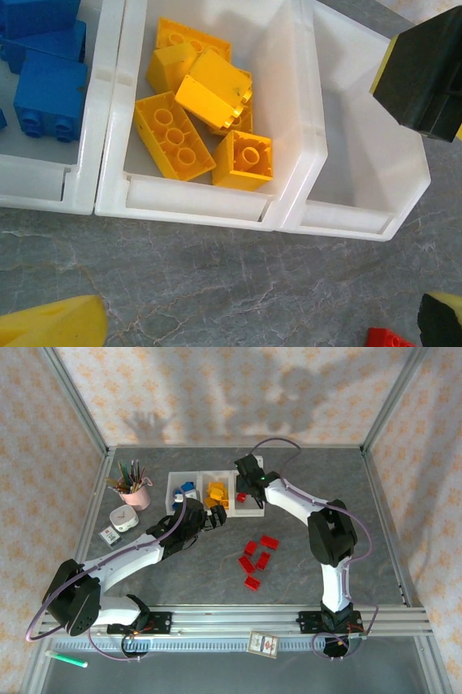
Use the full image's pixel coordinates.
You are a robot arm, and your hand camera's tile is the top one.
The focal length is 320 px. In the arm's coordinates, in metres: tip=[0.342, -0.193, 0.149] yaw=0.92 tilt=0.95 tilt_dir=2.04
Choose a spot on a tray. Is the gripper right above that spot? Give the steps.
Tray: at (195, 203)
Going straight down, the gripper lands at: (152, 313)
Offset right in the image ≈ 0.010 m
Offset up in the image ≈ 0.066 m
Image right, in the arm's axes = (cos(yaw), sin(yaw)) = (cos(0.92), sin(0.92)) = (0.606, 0.796)
Image up, in the arm's axes = (-sin(yaw), cos(yaw)) = (-0.796, 0.606)
Move = offset right · image right + offset up · image up = 0.010 · (0.606, 0.796) + 0.066 · (-0.796, 0.606) = (-0.046, 0.048) m
Goal = tip + move = (0.342, -0.193) + (-0.046, 0.048) = (0.296, -0.145) m
Distance to move = √((-0.046)² + 0.048²) = 0.066 m
Lined up (within 0.02 m)? 0.066 ≥ 0.02, so no
